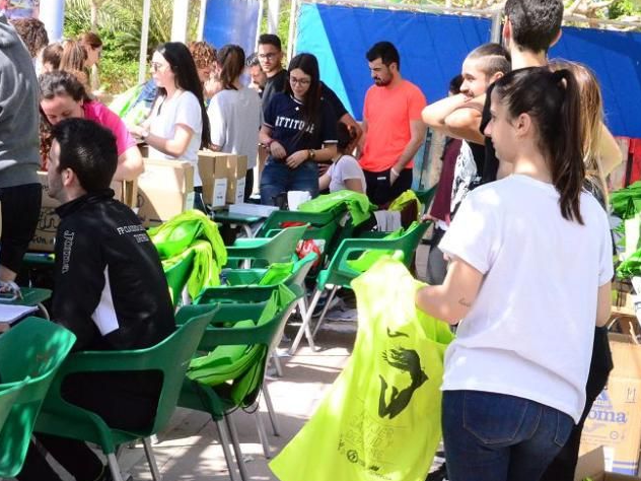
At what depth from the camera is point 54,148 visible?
4054 mm

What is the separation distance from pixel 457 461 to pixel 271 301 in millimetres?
1740

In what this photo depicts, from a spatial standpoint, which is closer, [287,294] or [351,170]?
[287,294]

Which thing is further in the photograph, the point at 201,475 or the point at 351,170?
the point at 351,170

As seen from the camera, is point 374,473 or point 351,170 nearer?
point 374,473

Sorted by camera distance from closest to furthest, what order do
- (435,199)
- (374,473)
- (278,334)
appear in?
(374,473)
(278,334)
(435,199)

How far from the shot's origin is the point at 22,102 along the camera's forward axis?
188 inches

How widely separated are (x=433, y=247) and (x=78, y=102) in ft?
5.41

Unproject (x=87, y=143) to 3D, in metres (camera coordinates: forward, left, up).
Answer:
(3.99, 0.73, 0.31)

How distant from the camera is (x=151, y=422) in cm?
386

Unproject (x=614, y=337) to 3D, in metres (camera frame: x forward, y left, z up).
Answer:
(5.23, -1.20, -0.40)

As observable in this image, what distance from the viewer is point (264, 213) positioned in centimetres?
708

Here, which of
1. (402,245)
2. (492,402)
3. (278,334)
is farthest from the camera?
(402,245)

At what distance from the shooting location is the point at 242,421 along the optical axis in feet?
18.6

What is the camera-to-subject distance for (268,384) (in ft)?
21.1

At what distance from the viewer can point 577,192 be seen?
111 inches

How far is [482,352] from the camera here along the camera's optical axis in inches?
110

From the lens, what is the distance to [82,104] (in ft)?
18.2

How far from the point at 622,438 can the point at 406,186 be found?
4528mm

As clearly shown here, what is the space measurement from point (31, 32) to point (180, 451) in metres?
2.68

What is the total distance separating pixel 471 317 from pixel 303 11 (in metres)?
9.31

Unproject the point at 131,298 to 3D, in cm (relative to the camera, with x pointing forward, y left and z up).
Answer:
(393, 59, -18)

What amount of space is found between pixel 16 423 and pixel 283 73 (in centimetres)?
545
